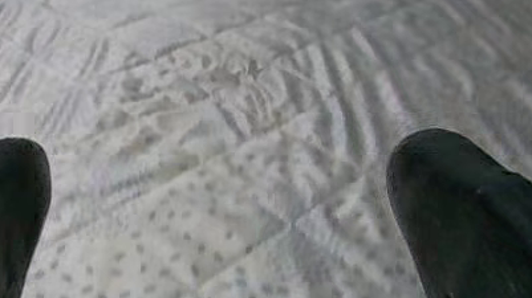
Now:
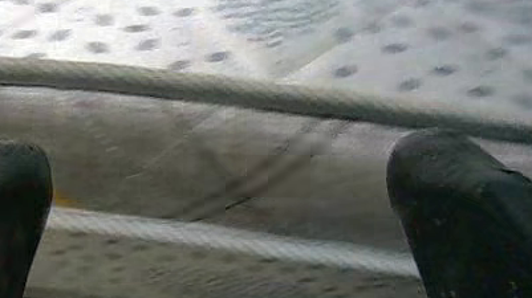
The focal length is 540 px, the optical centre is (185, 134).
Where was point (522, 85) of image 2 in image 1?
out of view
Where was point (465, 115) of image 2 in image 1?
out of view
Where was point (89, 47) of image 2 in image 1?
out of view
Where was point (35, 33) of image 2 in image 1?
out of view
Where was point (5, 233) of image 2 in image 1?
on the gripper
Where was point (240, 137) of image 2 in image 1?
out of view
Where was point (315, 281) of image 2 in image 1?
out of view
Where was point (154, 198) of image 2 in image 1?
out of view
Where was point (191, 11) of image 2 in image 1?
out of view
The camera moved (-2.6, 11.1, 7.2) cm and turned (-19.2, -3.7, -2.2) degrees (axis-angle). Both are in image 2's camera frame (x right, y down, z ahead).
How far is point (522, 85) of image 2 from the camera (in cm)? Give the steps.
Match in image 1: out of view, so can't triangulate
Depth ≈ 21.9 cm
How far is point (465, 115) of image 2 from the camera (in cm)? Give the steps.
Match in image 1: out of view, so can't triangulate
Depth ≈ 21.1 cm
